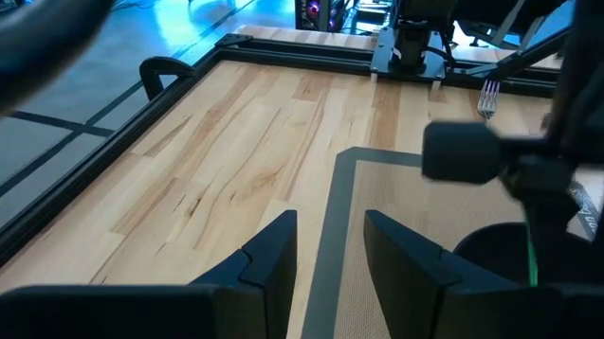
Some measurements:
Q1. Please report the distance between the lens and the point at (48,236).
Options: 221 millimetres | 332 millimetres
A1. 332 millimetres

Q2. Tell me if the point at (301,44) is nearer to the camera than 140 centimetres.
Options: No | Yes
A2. Yes

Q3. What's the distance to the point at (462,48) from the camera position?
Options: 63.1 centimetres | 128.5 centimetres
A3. 63.1 centimetres

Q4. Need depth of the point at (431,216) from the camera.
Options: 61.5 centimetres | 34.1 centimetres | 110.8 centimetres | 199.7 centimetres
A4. 34.1 centimetres

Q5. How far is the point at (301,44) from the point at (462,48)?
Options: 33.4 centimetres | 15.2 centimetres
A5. 33.4 centimetres

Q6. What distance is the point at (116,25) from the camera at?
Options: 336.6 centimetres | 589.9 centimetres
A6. 336.6 centimetres

